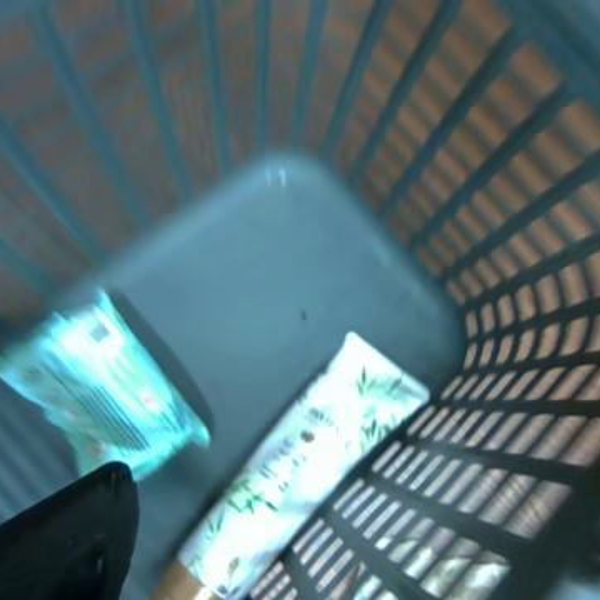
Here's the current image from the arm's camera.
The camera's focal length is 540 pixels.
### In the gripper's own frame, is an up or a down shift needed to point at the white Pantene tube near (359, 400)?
down

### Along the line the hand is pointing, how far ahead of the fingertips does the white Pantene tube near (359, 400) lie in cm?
23.1 centimetres

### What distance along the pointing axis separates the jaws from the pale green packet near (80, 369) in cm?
21.6 centimetres

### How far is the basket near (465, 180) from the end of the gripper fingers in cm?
26.4 centimetres

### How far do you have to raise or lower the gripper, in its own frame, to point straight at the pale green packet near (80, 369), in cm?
11.7 centimetres down

